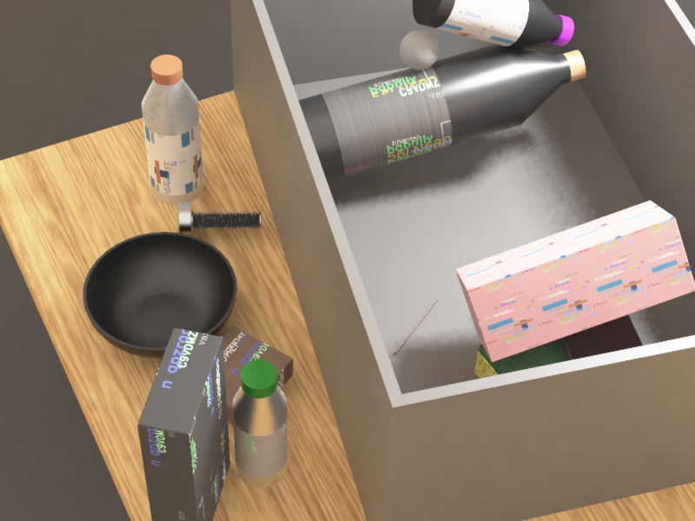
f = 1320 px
the spot at pixel (619, 176) vs the box near (576, 280) nearer - The box near (576, 280).
the spot at pixel (208, 11) distance from viewpoint - 306cm.
range offset the spot at pixel (434, 268) behind the spot at pixel (604, 260) - 18cm.
Distance (the spot at pixel (339, 165), the box near (576, 280)) - 29cm.
the bottle near (496, 21) → the spot at pixel (208, 11) length - 185cm.
sensor-to-bottle near (496, 21) distance - 130cm.
depth of the spot at pixel (339, 165) - 133cm.
